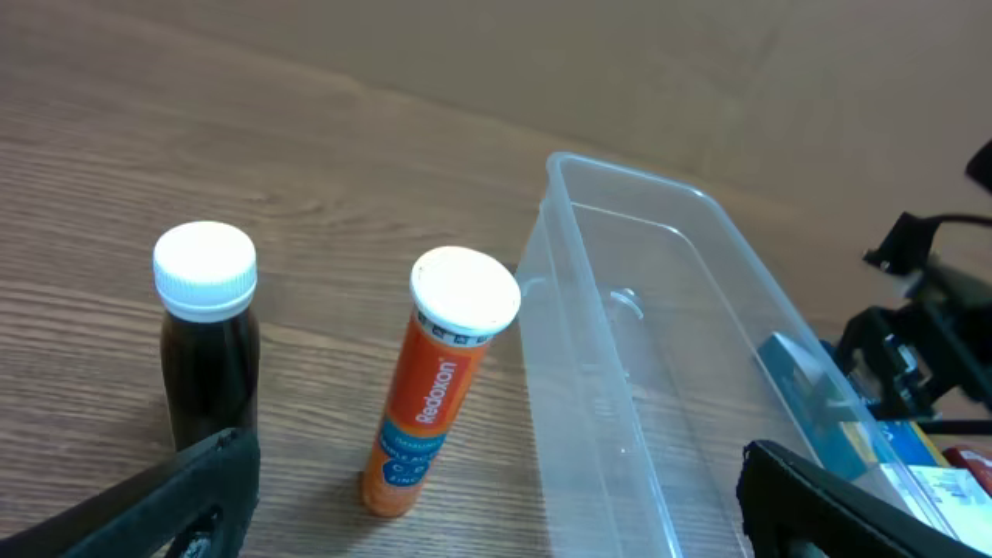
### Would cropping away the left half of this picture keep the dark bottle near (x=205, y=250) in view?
no

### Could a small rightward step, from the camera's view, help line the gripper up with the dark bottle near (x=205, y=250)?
no

